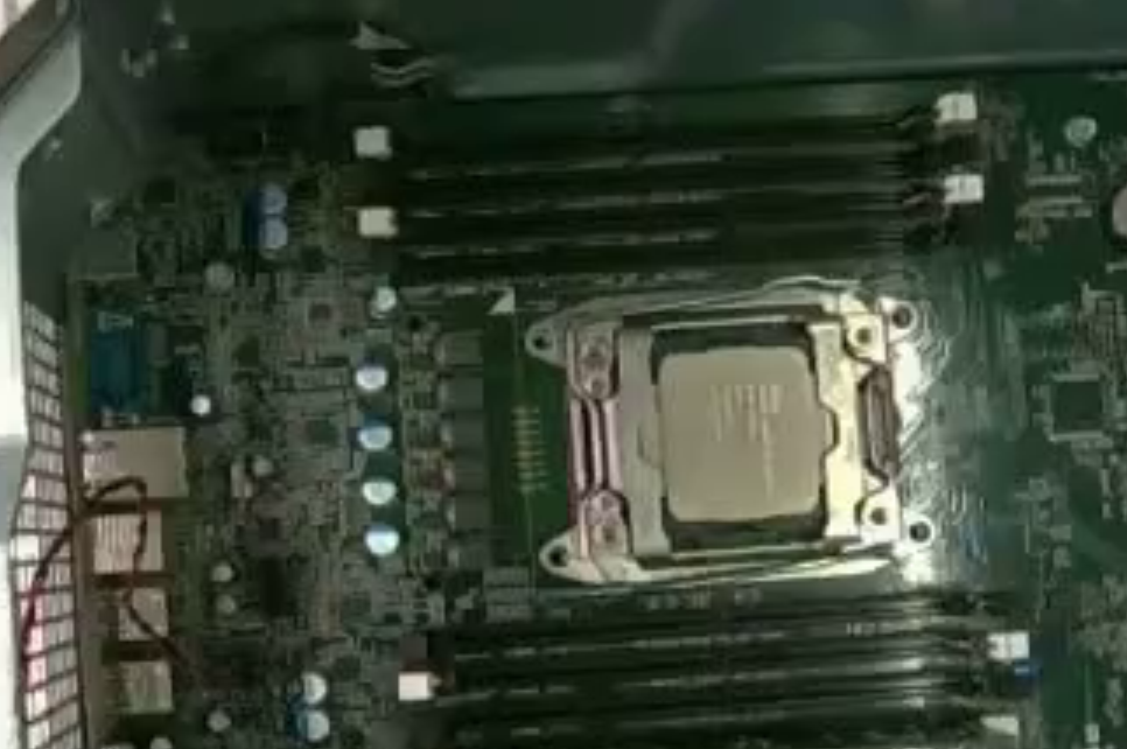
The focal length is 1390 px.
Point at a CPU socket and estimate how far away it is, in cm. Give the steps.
Pixel: (729, 414)
Endpoints: (573, 440), (898, 422)
Size in the image = sqrt((898 - 573)^2 + (440 - 422)^2) = 325 px
Physical size: about 8.4 cm
Depth = focal length * physical size / size in the image = 1390 * 8.4 / 325 = 35.9 cm
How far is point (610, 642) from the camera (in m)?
0.36
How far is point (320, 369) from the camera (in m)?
0.36
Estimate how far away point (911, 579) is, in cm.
36.0
